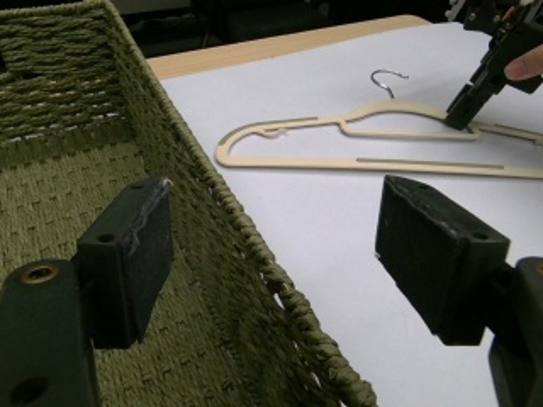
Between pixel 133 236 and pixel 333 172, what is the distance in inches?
11.76

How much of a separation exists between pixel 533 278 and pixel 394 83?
47.1cm

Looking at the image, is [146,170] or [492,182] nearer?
[146,170]

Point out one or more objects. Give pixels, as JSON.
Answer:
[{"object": "hanger", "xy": [367, 160]}]

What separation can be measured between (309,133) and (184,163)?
0.224 m

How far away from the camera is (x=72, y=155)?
333 mm

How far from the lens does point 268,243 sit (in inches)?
11.50

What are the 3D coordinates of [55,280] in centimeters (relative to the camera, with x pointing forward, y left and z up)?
(6.7, 4.1, -1.5)

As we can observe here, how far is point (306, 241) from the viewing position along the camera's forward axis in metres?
0.297

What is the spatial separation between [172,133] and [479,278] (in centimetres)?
17.0

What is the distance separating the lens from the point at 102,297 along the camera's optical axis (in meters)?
0.074

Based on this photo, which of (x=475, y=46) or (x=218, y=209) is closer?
(x=218, y=209)

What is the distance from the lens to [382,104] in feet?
1.482

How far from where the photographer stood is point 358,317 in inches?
10.10

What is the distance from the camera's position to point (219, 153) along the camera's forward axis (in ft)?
1.177

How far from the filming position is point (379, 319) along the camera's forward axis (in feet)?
0.844

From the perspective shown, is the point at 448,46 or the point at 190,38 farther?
the point at 190,38

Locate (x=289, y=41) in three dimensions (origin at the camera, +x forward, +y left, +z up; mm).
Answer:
(592, -28, 260)
